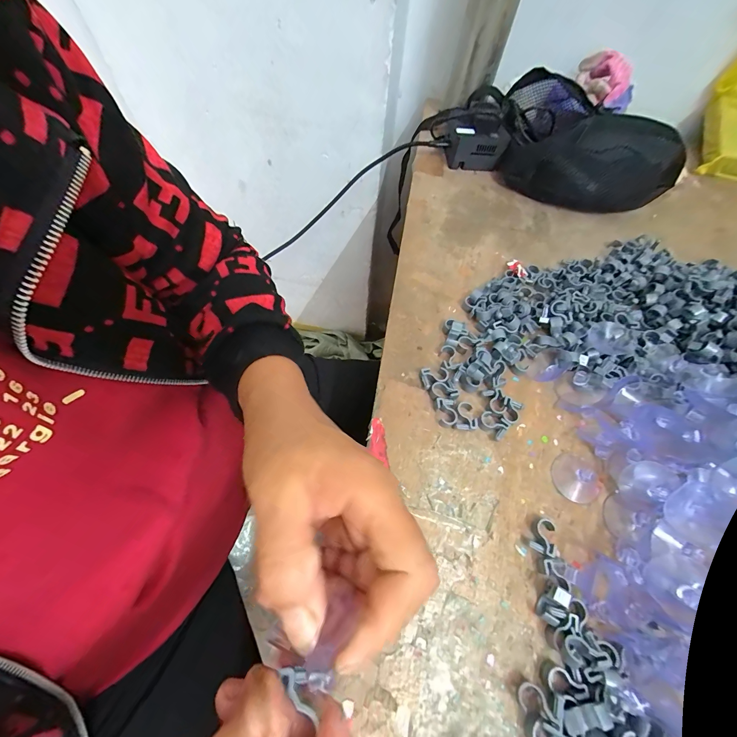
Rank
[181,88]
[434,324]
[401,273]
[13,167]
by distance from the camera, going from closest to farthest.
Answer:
1. [13,167]
2. [434,324]
3. [401,273]
4. [181,88]

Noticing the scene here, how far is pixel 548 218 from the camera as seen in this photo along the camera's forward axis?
1.472 ft

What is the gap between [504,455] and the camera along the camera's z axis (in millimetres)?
282

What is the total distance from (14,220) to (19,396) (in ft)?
0.258

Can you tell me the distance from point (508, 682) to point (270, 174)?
0.759 meters

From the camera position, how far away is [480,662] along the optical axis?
215 millimetres

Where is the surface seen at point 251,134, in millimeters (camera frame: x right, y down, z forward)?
(-200, -403, 560)

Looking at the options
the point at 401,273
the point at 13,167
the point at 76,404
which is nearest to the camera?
the point at 13,167

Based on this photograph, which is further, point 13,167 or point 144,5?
point 144,5

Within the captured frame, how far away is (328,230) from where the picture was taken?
72.2cm

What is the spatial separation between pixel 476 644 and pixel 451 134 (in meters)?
0.581

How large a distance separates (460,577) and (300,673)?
160 mm

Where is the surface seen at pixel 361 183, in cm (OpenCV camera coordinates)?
(-1.2, -34.3, 60.5)

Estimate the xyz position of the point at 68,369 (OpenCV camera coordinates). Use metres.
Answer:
(-0.158, 0.000, 0.172)

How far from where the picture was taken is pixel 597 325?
329 mm

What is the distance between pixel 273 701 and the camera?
0.099 metres

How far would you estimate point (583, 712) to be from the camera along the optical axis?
19.9cm

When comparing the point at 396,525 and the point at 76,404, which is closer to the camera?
the point at 396,525

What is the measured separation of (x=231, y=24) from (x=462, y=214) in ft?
1.356

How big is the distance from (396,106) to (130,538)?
2.617 ft

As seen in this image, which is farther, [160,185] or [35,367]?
[160,185]

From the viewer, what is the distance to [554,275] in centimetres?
37.7

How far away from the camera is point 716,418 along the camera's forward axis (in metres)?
0.267
